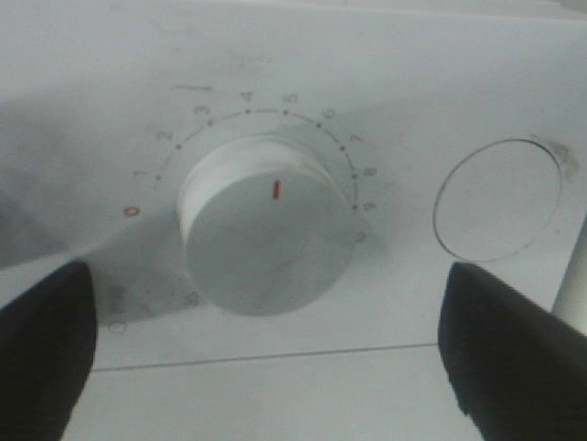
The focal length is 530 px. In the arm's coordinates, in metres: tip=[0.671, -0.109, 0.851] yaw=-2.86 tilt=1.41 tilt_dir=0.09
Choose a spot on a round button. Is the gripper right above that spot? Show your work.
Round button: pixel (499, 200)
Where the gripper would land: (265, 302)
Error right in the picture ≈ -0.009 m, after correcting for the viewing angle (in raw pixels, the point is right of the landing spot)
Error up in the picture ≈ 0.019 m
Picture right, in the arm's axes = (cos(yaw), sin(yaw)) = (cos(-2.86), sin(-2.86)) = (-0.961, -0.278)
Picture up, in the arm's axes = (-sin(yaw), cos(yaw)) = (0.278, -0.961)
Move = error right * picture right + error up * picture up = -0.009 * (-0.961, -0.278) + 0.019 * (0.278, -0.961) = (0.014, -0.016) m
New position = tip + move = (0.671, -0.109) + (0.014, -0.016) = (0.685, -0.125) m
Distance to move = sqrt(0.014^2 + (-0.016)^2) = 0.021 m
Lined up (within 0.02 m)? 0.021 >= 0.02, so no
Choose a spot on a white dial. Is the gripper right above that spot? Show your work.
White dial: pixel (262, 238)
Where the gripper would land: (265, 302)
Error right in the picture ≈ 0.008 m
Error up in the picture ≈ 0.018 m
Picture right, in the arm's axes = (cos(yaw), sin(yaw)) = (cos(-2.86), sin(-2.86)) = (-0.961, -0.278)
Picture up, in the arm's axes = (-sin(yaw), cos(yaw)) = (0.278, -0.961)
Move = error right * picture right + error up * picture up = 0.008 * (-0.961, -0.278) + 0.018 * (0.278, -0.961) = (-0.003, -0.020) m
New position = tip + move = (0.671, -0.109) + (-0.003, -0.020) = (0.668, -0.129) m
Distance to move = sqrt((-0.003)^2 + (-0.020)^2) = 0.02022 m
Lined up (within 0.02 m)? 0.02022 >= 0.02, so no
